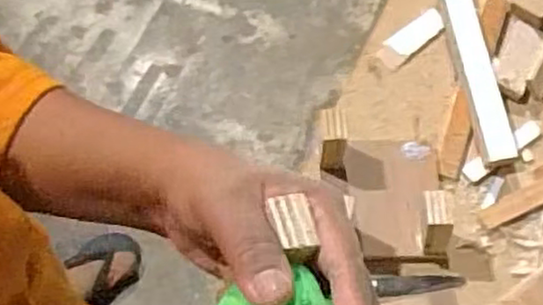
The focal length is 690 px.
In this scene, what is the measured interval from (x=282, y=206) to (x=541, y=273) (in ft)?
1.05

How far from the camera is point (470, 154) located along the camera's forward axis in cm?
60.1

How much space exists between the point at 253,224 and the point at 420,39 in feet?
1.36

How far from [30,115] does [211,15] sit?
55.34 inches

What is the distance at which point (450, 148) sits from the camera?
1.985 feet

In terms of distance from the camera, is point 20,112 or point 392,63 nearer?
point 20,112

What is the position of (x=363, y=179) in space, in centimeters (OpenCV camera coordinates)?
(7.8, 2.3, 58.0)

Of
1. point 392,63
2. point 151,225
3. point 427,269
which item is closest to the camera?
point 151,225

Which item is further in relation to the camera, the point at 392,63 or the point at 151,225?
the point at 392,63

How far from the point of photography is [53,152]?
37.9 centimetres

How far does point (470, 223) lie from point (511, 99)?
0.429 feet

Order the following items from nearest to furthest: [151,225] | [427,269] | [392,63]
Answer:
[151,225] → [427,269] → [392,63]

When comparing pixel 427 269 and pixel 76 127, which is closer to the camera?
pixel 76 127

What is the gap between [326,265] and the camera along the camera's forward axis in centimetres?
30.2

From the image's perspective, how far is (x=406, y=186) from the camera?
574 mm

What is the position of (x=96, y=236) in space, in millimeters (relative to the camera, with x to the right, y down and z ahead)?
(-361, 171, 1442)

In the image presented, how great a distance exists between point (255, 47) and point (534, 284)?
123.7 centimetres

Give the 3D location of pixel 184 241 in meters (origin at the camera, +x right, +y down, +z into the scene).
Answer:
(-0.044, 0.045, 0.356)

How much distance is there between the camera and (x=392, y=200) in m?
0.57

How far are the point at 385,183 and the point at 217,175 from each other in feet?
0.94

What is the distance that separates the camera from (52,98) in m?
0.40

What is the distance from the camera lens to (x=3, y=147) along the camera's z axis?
1.255 ft

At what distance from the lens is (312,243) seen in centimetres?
30.7
